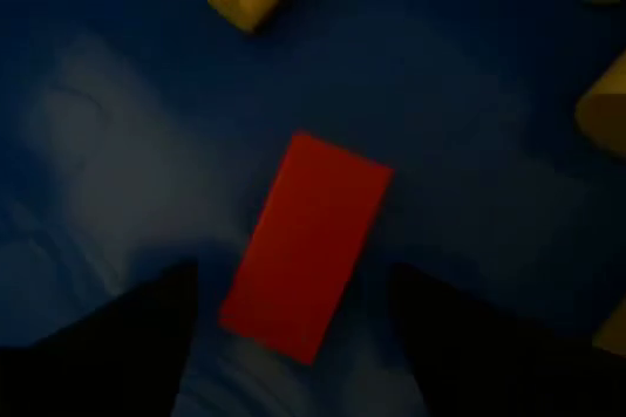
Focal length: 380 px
From the lens, the red block near (307, 248) is about 9.5 centimetres away.
Edge to edge, the red block near (307, 248) spans 2.7 centimetres.
The object referred to as the red block near (307, 248) is roughly 5.3 centimetres long.
